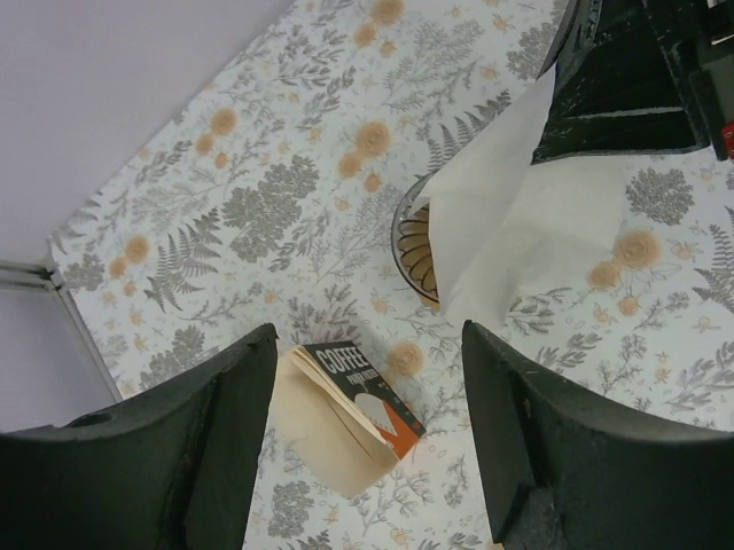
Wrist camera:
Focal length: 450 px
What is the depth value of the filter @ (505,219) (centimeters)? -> 18 cm
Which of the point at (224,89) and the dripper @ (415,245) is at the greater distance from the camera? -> The point at (224,89)
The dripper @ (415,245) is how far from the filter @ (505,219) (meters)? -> 0.19 m
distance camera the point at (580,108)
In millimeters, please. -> 174 mm
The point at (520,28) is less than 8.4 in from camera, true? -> No
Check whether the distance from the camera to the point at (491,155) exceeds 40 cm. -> No
